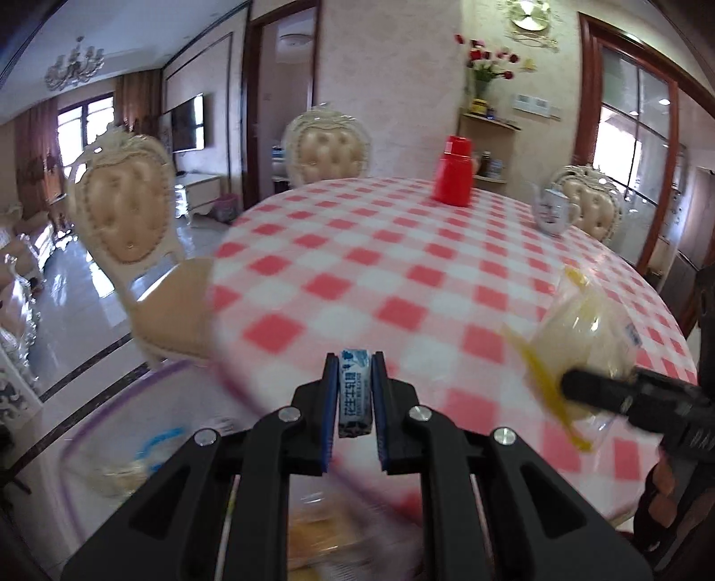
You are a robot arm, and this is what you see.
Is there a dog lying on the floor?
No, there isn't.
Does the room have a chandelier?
Yes, it does.
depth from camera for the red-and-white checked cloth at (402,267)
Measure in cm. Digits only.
44.8
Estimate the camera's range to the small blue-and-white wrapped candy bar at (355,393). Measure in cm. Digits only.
10.3
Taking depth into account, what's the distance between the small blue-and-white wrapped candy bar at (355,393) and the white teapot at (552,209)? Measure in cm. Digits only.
90.4
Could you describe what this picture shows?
A gripper holds a small wrapped item beside a dining table with a checked cover, with ornate tufted chairs and a bright living area in the background.
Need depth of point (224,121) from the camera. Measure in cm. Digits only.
226.6
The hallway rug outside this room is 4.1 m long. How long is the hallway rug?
4.1 m
